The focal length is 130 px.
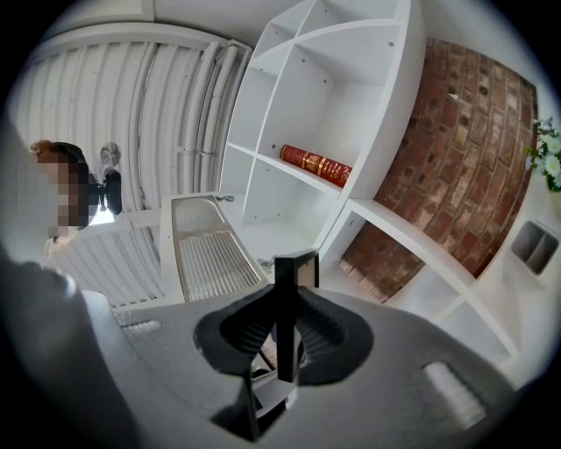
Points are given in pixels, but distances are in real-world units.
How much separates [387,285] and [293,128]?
0.697 m

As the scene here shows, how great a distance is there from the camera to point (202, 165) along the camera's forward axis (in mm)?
1097

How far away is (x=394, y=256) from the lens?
1.305 feet

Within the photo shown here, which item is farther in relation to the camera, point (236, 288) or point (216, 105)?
point (216, 105)

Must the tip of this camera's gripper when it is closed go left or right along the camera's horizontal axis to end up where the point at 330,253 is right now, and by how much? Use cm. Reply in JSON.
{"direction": "right", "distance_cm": 11.9}

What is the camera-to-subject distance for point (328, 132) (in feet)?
1.490

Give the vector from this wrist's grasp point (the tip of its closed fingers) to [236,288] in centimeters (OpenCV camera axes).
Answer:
(-11.5, 12.0, 20.6)

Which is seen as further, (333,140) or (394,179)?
(333,140)

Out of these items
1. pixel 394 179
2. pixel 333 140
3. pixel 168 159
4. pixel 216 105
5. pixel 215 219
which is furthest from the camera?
pixel 168 159

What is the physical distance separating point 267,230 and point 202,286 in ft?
1.086

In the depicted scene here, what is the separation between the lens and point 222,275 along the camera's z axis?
1.086ft

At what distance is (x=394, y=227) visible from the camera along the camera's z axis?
168 millimetres

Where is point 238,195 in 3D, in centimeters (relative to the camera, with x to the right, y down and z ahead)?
(-26.7, -16.3, 76.7)

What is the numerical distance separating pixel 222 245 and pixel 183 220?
8.45 inches

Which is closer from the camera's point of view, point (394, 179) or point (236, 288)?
point (236, 288)

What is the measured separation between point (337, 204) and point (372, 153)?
112mm

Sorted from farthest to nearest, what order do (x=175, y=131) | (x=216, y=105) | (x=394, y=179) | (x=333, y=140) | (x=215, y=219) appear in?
(x=175, y=131)
(x=216, y=105)
(x=215, y=219)
(x=333, y=140)
(x=394, y=179)

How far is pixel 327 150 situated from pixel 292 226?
0.372m

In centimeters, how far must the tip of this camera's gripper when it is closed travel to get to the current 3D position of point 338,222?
18.2

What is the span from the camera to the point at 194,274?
12.06 inches

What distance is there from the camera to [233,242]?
44.6 centimetres

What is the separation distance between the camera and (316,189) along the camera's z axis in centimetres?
54.1

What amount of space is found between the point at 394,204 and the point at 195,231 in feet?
2.348

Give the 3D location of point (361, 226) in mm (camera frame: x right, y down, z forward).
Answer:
(253, 14, 394)

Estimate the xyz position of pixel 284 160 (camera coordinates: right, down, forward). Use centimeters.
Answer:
(0.4, -20.5, 41.4)

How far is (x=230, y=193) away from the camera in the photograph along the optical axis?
74.0 centimetres

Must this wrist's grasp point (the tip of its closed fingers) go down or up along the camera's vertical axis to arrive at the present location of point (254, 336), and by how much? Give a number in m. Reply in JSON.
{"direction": "down", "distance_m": 0.028}
